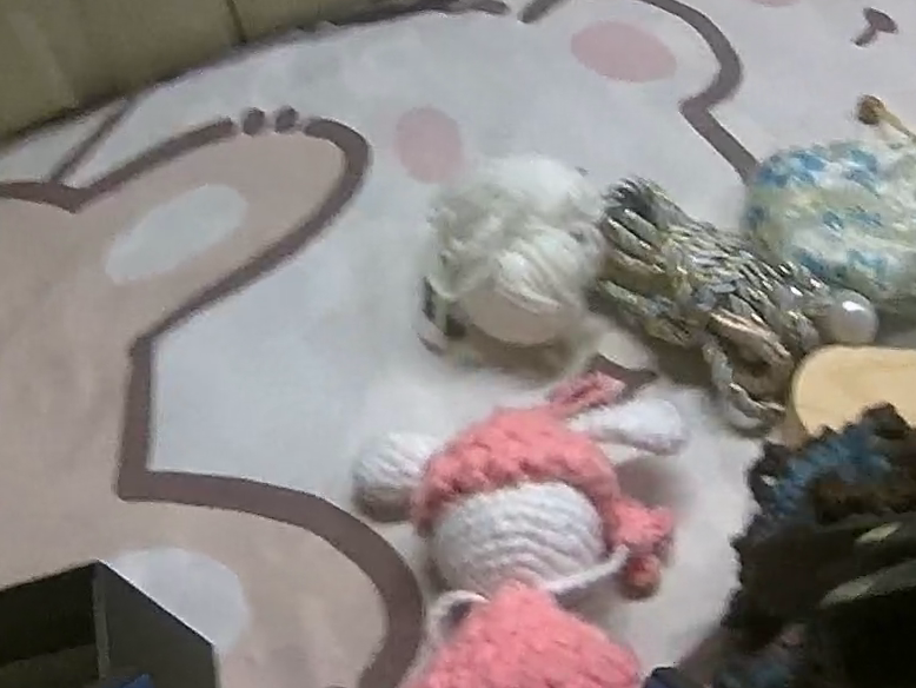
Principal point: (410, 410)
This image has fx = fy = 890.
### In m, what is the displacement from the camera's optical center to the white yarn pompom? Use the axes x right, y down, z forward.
(0.035, -0.062, 0.261)

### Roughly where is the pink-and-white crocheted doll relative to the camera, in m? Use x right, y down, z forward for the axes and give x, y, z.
(0.029, 0.024, 0.216)

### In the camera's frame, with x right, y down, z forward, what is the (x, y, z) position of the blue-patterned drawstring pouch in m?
(0.159, -0.079, 0.261)

